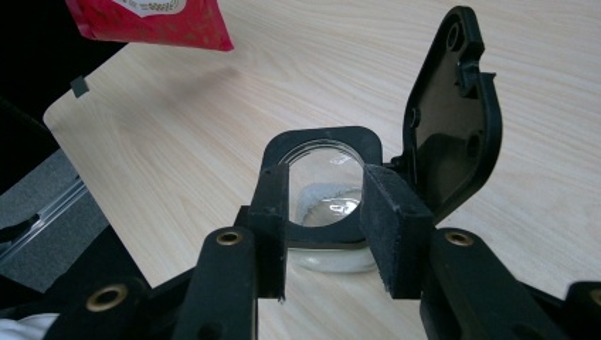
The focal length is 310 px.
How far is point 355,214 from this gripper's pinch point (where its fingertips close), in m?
0.06

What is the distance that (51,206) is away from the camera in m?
1.18

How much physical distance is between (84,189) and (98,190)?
104.2cm

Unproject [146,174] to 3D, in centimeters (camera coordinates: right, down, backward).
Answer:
(-16.4, 0.6, -32.9)

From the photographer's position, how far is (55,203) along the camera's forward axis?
3.875 feet

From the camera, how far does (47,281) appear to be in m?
1.02

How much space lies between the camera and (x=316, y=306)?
8.79 inches

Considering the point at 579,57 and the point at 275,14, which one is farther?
the point at 275,14

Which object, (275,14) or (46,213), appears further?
(46,213)

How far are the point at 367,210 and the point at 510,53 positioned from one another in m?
0.29

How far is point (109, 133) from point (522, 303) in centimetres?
43.1

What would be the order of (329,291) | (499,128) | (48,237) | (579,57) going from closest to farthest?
1. (499,128)
2. (329,291)
3. (579,57)
4. (48,237)

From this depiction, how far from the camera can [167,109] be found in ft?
1.22

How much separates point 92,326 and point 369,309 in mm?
197

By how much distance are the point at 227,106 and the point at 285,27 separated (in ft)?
0.44

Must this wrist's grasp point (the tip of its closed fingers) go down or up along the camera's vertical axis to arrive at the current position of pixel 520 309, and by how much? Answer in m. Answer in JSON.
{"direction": "down", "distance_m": 0.017}

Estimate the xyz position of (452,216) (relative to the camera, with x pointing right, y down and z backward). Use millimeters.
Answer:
(114, 35, -229)

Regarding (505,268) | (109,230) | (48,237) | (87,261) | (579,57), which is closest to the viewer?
(505,268)

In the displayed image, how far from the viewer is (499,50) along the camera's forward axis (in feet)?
0.96

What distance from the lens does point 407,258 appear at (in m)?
0.07

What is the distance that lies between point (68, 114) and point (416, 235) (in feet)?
1.65

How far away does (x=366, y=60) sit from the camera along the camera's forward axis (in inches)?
12.96

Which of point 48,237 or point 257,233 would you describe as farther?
point 48,237

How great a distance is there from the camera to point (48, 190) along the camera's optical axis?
1227 mm

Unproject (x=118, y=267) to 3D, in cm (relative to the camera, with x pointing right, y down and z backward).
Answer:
(-21.9, 11.8, -36.9)

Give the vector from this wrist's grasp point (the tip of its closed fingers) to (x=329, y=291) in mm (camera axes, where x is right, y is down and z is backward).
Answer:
(13, 83, -114)

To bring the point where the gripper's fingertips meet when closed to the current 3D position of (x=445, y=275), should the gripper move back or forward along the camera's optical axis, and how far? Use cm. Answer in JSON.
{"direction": "back", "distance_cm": 5.1}
